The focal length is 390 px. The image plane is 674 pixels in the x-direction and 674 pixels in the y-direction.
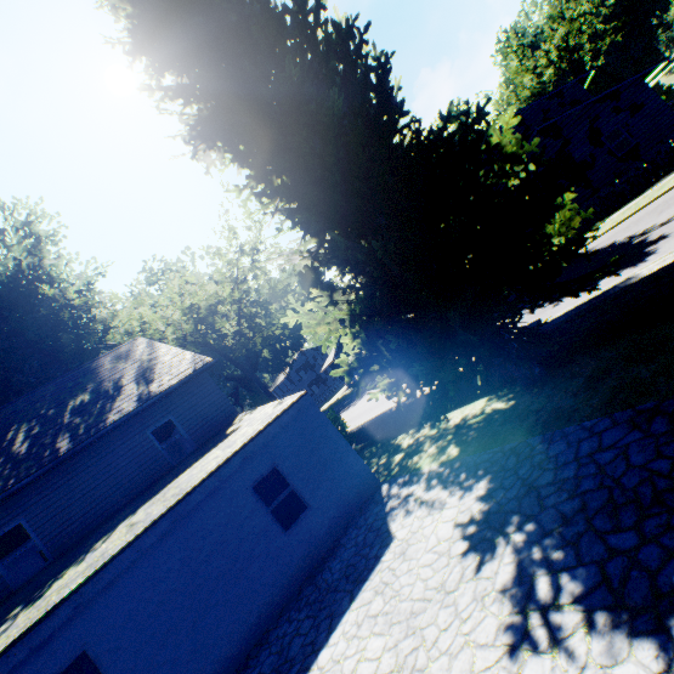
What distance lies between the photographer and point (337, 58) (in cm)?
813

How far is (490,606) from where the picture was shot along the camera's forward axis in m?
4.78

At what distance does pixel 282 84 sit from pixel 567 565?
9617mm

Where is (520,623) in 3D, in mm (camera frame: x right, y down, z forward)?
(1988, 3113, 4285)

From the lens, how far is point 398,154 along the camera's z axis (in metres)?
8.99

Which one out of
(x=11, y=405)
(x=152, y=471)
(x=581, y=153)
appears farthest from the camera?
(x=581, y=153)

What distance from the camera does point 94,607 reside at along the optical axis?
7513 millimetres

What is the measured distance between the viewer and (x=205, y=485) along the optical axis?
30.6 feet

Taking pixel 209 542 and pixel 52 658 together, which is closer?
pixel 52 658

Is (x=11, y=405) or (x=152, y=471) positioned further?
(x=11, y=405)

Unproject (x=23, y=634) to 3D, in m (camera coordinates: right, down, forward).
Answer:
(-5.58, 5.29, 6.85)

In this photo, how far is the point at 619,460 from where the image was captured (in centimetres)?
527

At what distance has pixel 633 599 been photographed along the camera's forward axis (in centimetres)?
367

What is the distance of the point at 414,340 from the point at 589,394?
3.32m

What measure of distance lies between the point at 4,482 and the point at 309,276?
1711 inches

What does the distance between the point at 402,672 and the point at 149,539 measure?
597 cm

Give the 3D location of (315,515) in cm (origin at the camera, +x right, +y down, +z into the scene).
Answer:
(-59, 470, 1028)

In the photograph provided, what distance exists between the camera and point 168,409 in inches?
572

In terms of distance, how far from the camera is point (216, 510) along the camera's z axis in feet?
30.4

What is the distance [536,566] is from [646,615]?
139 cm

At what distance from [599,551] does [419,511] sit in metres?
4.18

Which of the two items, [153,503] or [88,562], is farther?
[153,503]

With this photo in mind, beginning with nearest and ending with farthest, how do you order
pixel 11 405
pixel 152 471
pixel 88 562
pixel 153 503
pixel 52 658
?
pixel 52 658 < pixel 88 562 < pixel 153 503 < pixel 152 471 < pixel 11 405
